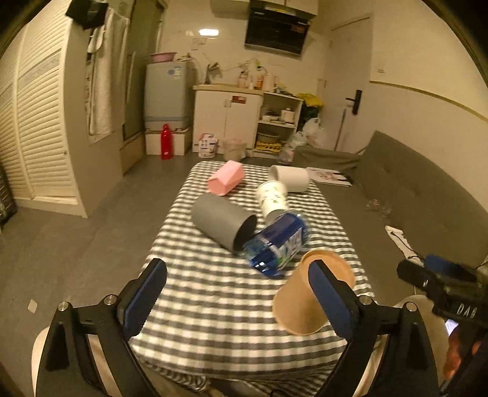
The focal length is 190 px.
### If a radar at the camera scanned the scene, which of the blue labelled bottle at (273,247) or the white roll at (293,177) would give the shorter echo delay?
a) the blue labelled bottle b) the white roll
a) the blue labelled bottle

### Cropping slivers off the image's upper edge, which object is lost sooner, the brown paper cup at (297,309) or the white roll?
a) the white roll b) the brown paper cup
a) the white roll

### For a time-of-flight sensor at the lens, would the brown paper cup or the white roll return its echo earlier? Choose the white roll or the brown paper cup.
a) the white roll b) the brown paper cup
b) the brown paper cup

